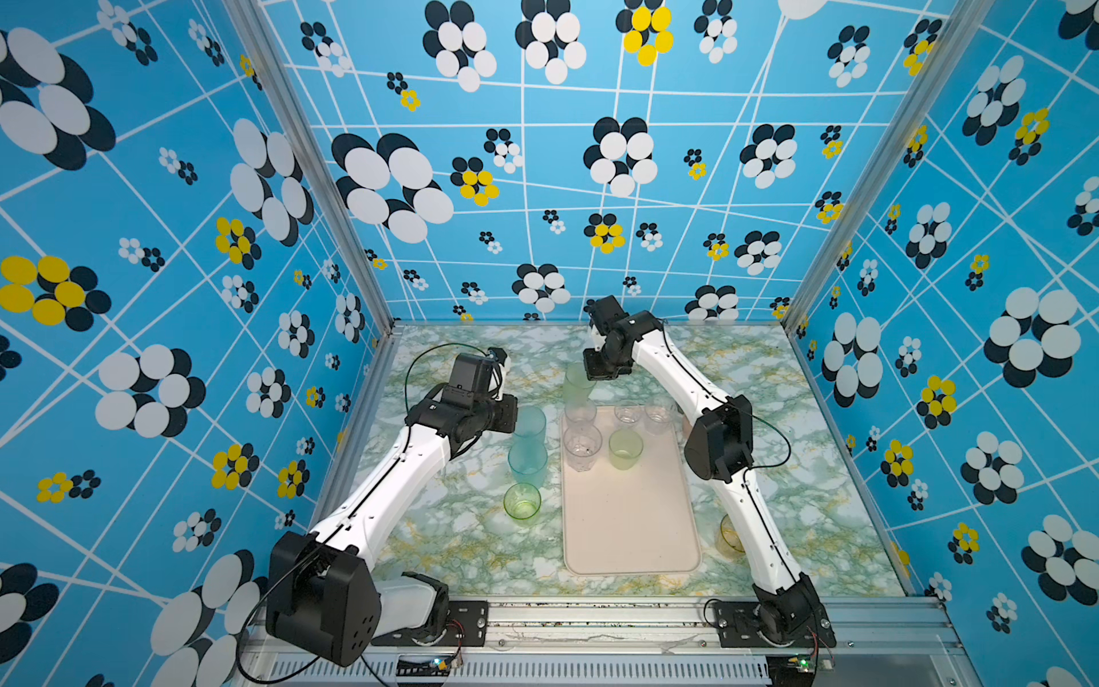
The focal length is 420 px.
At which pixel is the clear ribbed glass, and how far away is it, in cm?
(627, 414), 100.9 cm
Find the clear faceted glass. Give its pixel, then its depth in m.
(659, 411), 1.009 m
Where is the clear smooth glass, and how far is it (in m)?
(581, 442), 0.957 m
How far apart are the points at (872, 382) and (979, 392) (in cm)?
24.0
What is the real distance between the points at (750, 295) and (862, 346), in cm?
31.0
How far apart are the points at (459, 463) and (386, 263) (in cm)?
56.3
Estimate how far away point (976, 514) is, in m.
0.707
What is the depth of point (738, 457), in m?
0.666
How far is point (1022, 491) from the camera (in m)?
0.642
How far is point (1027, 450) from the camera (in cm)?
63.3
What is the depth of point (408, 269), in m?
1.132
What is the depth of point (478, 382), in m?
0.649
